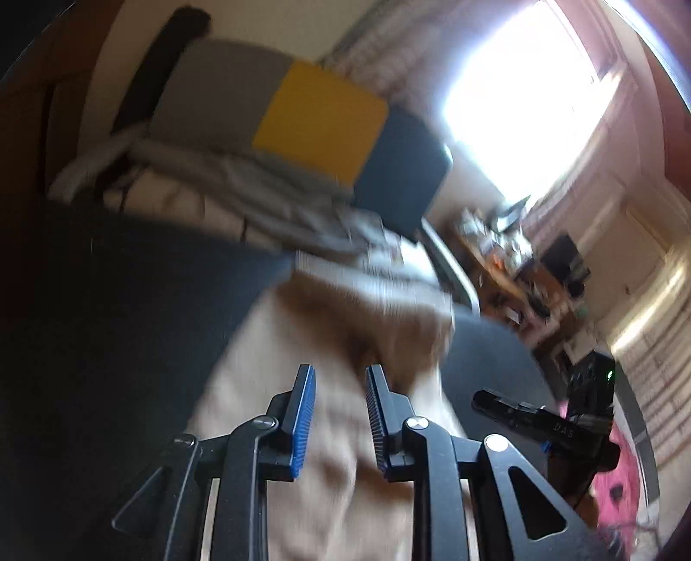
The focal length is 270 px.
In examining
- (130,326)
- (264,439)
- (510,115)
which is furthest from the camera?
(510,115)

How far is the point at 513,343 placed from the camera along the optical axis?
2.190 ft

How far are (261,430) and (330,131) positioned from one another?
87.1 cm

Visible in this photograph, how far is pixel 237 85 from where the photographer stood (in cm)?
54.2

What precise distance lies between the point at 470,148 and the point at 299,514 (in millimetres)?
1540

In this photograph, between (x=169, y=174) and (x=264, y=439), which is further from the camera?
(x=169, y=174)

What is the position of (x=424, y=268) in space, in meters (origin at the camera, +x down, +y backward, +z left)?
(-0.103, -0.881, -0.293)

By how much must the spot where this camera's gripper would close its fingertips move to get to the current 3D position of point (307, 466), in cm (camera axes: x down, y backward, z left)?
(8.9, -3.6, 2.4)

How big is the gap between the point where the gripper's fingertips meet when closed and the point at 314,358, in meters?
0.129

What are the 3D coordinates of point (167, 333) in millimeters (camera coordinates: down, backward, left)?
(34, -216, 166)

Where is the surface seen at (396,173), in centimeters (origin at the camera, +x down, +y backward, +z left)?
(-46.0, -88.7, -20.9)

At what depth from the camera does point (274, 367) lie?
0.235m

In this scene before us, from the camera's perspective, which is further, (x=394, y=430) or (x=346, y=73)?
(x=346, y=73)

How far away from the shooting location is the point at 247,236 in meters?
0.568

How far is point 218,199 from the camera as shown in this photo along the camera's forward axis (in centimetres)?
55.1

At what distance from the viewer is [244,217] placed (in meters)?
0.577

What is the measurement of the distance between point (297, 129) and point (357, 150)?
21.6cm

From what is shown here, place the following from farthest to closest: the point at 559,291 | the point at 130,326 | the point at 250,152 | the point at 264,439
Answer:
the point at 559,291
the point at 250,152
the point at 130,326
the point at 264,439

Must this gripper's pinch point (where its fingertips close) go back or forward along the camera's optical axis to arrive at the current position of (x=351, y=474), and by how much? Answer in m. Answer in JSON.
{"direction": "forward", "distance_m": 0.037}

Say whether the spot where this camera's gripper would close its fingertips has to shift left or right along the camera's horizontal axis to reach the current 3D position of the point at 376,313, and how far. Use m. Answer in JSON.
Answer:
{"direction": "right", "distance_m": 0.039}

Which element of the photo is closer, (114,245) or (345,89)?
(114,245)

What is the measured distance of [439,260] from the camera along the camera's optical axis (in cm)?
100.9

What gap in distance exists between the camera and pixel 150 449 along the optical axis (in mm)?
138

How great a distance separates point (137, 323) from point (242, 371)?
0.119 m

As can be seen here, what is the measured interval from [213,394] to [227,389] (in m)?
0.014

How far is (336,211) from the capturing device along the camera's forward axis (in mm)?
772

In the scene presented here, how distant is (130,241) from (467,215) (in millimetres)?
1572
